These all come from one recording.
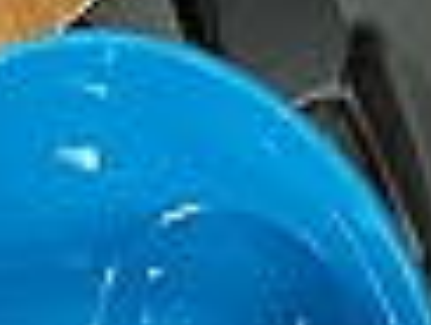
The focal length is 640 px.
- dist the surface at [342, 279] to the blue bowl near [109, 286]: 3.2 inches
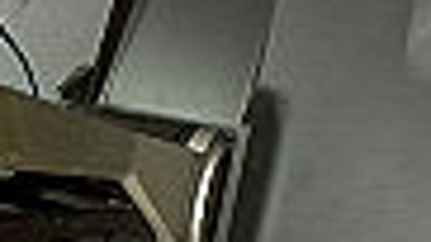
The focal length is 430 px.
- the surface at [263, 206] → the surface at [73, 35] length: 11.6 inches
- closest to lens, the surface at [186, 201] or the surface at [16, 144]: The surface at [16, 144]
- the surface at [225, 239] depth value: 14.4 inches
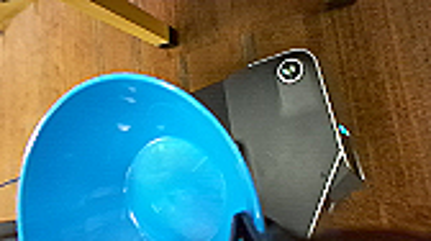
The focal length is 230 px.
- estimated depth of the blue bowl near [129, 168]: 7.6 inches
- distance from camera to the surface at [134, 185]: 7.5 inches
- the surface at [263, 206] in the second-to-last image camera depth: 15.3 inches
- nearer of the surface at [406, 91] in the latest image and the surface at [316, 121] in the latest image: The surface at [316, 121] in the latest image
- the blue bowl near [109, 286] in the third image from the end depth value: 8.0 inches
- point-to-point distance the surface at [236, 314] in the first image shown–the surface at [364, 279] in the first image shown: 2.3 inches
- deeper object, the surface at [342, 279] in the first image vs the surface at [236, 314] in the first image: The surface at [236, 314] in the first image
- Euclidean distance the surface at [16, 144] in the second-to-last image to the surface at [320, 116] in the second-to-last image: 11.7 inches
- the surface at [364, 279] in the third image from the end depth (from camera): 5.4 inches
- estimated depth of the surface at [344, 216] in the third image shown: 26.0 inches
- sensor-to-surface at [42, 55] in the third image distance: 72.0 inches
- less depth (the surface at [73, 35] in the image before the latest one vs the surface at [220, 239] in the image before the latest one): The surface at [220, 239] in the image before the latest one
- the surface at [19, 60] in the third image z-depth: 82.8 inches
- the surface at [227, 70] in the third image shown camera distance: 36.0 inches
